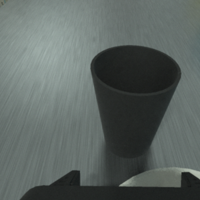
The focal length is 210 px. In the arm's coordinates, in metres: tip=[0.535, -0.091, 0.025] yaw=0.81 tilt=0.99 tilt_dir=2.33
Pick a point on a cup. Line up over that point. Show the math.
Cup: pixel (129, 110)
Where the gripper would land, going straight down: (127, 199)
Error right in the picture: about -0.004 m
Error up in the picture: about 0.047 m
Picture right, in the arm's axes = (cos(yaw), sin(yaw)) = (cos(0.81), sin(0.81)) = (0.689, 0.724)
Picture up, in the arm's axes = (-sin(yaw), cos(yaw)) = (-0.724, 0.689)
Move = error right * picture right + error up * picture up = -0.004 * (0.689, 0.724) + 0.047 * (-0.724, 0.689) = (-0.037, 0.029) m
Target = tip + move = (0.535, -0.091) + (-0.037, 0.029) = (0.498, -0.062) m
Distance to move = sqrt((-0.037)^2 + 0.029^2) = 0.047 m
Lined up to begin with (within 0.02 m)? 0.047 >= 0.02, so no
